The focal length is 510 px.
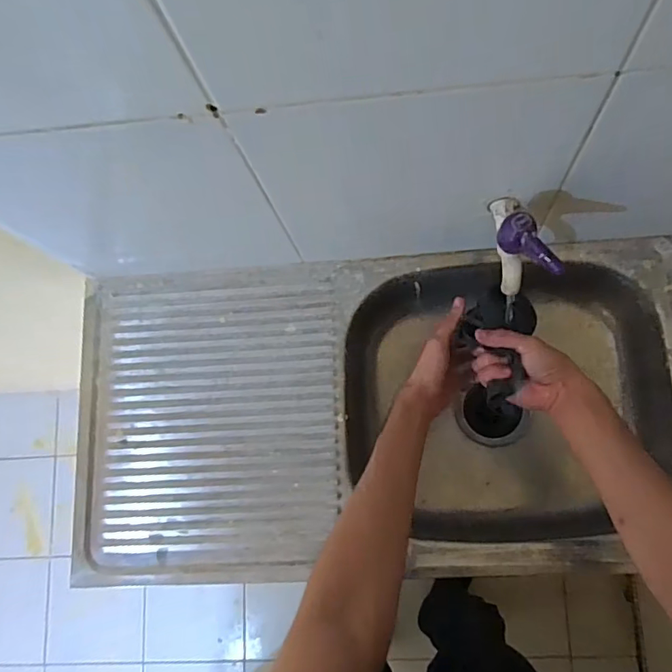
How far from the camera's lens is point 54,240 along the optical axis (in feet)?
2.151

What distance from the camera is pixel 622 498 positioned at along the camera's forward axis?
1.445 ft

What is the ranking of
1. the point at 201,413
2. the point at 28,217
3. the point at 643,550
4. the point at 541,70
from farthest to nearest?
the point at 201,413 > the point at 28,217 > the point at 541,70 > the point at 643,550

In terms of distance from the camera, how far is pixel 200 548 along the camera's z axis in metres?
0.645

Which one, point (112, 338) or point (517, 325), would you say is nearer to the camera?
point (517, 325)

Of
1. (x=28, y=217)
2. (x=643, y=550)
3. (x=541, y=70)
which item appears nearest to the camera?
(x=643, y=550)

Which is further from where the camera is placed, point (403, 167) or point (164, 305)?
point (164, 305)

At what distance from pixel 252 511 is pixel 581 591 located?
1.114 m

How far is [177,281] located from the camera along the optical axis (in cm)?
73.4

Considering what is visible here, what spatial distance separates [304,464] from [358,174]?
0.374 m

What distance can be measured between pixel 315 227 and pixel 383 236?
92mm

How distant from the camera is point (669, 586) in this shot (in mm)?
386

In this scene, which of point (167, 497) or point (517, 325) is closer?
point (517, 325)

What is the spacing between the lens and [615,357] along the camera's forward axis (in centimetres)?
69.6

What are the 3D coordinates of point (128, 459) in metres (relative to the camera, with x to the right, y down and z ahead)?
(-0.271, 0.164, 0.684)

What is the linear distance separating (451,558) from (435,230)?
42.2cm

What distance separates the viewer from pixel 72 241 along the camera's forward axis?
2.211 ft

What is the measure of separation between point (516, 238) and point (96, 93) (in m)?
0.381

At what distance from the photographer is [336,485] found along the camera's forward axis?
2.069 ft

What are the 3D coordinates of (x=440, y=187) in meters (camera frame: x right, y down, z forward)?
(0.135, -0.188, 0.661)

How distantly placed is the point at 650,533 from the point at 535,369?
19.9cm

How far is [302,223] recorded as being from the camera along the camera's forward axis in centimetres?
68.7

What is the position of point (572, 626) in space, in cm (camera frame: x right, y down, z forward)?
(64.0, 78.9, 128.1)
